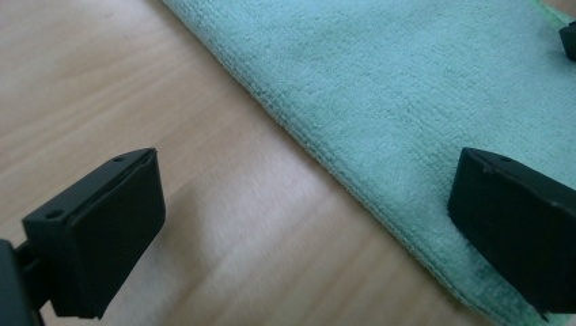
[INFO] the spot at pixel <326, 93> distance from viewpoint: 102 mm
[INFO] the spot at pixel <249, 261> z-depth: 95 mm
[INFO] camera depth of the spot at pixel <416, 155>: 94 mm
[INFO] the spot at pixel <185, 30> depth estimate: 134 mm
